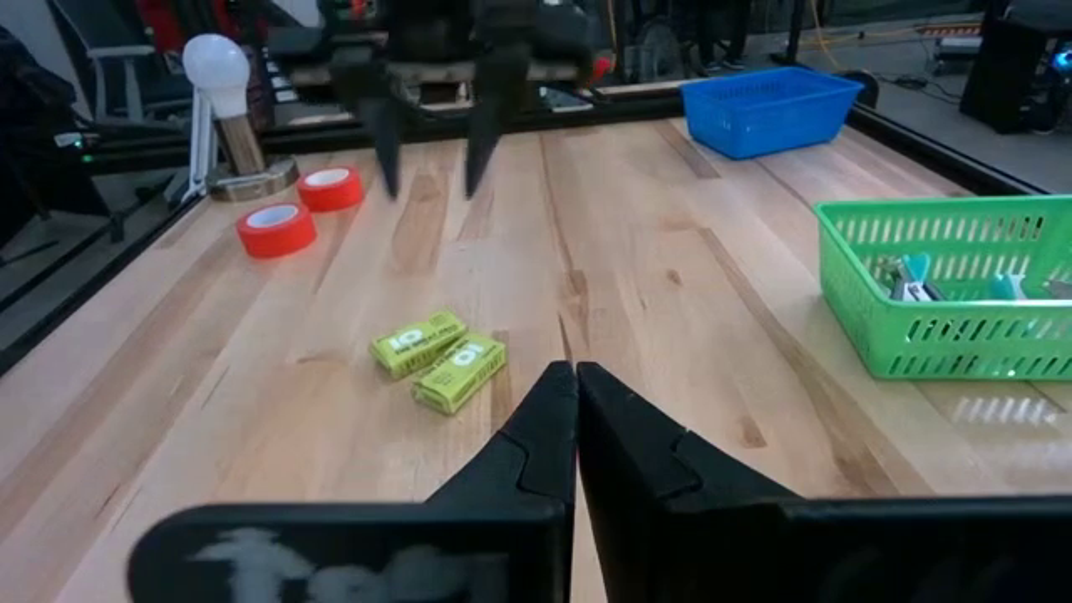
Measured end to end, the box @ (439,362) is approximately 0.05 m.
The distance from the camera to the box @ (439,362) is 0.30 m.
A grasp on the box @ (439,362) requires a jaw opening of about 0.03 m.
